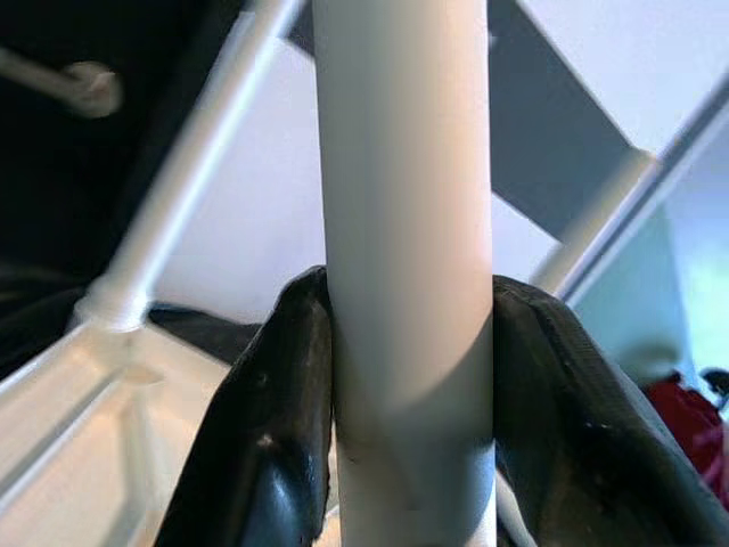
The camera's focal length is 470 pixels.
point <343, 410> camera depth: 8 cm.
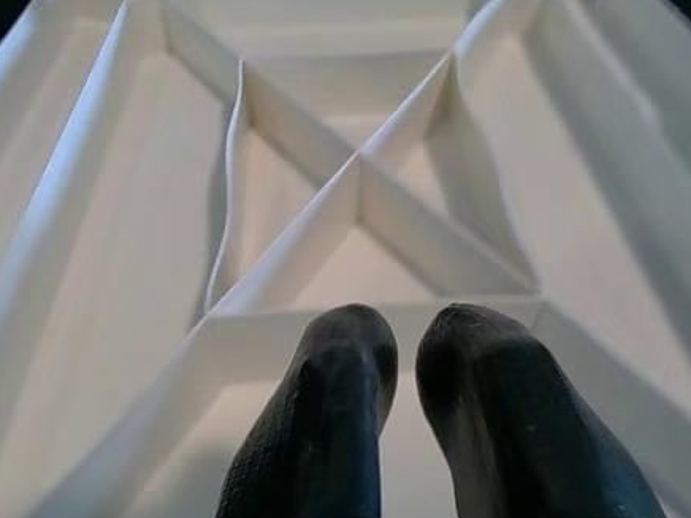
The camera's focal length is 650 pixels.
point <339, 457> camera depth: 6 cm.
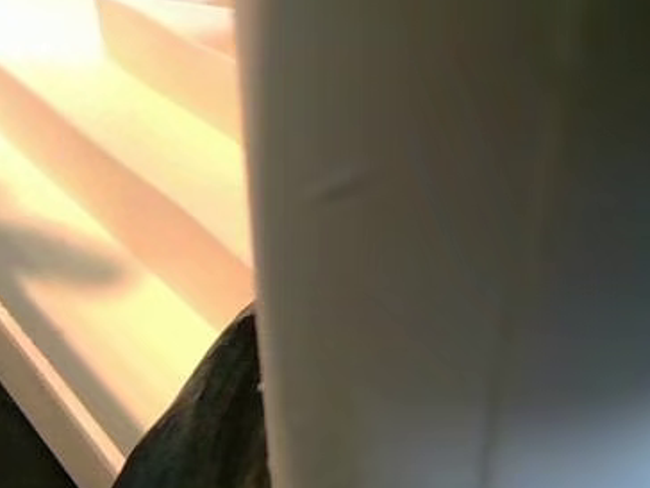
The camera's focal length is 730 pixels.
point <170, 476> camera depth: 6 cm.
